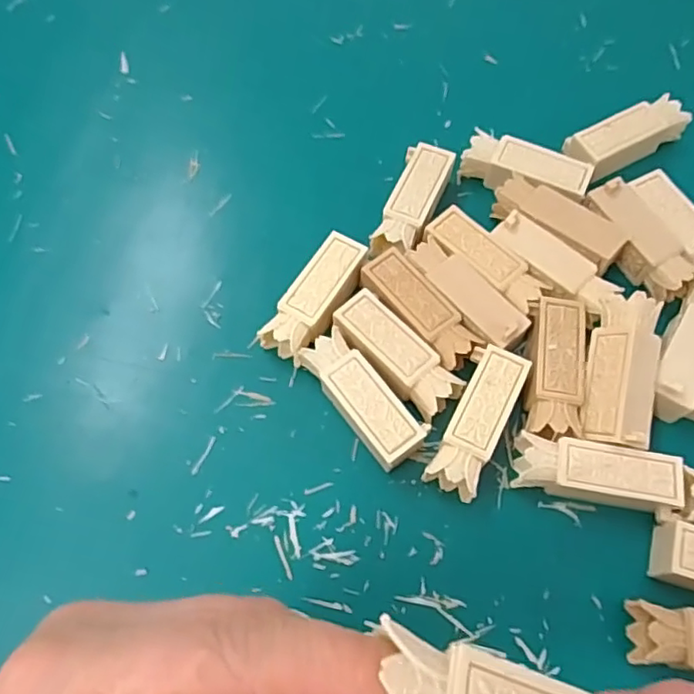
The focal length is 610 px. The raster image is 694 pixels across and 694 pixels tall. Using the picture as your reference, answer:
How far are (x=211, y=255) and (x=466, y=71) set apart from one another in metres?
0.182

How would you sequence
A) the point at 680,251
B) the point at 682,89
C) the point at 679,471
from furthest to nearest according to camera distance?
the point at 682,89 > the point at 680,251 > the point at 679,471

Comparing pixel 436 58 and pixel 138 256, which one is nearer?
pixel 138 256

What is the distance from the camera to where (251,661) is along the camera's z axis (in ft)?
0.347

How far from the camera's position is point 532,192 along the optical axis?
287 millimetres

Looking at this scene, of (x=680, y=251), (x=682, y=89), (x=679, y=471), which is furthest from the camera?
(x=682, y=89)

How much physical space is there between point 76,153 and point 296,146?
117mm

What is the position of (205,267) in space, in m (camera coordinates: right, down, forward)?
(-0.069, -0.038, 0.294)

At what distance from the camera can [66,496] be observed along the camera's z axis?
250 mm

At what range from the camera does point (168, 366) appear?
272 millimetres

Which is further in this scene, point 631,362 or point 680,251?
point 680,251

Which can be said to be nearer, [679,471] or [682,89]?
[679,471]

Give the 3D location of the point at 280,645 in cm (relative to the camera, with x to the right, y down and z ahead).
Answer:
(-1.2, 5.3, 10.8)

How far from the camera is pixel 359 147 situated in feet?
1.068

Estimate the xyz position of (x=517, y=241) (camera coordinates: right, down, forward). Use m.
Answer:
(0.078, -0.048, 0.277)

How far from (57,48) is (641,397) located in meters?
0.369

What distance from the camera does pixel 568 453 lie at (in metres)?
0.237

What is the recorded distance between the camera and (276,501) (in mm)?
247

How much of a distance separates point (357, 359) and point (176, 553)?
10.5 cm

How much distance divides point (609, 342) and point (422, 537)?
0.358 feet

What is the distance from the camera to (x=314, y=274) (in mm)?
270

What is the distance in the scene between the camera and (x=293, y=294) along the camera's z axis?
0.876 ft

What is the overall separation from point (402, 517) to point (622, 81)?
0.890 ft
